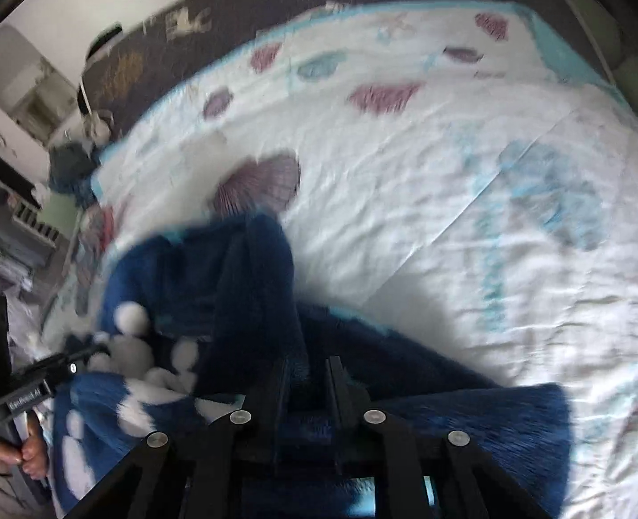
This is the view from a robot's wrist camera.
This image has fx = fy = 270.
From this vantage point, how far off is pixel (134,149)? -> 69.1 cm
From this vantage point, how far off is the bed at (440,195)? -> 17.6 cm
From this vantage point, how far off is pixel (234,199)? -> 26.5 cm
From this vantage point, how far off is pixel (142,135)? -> 69.9 cm
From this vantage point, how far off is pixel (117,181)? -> 65.2 cm
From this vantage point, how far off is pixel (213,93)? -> 56.5 cm
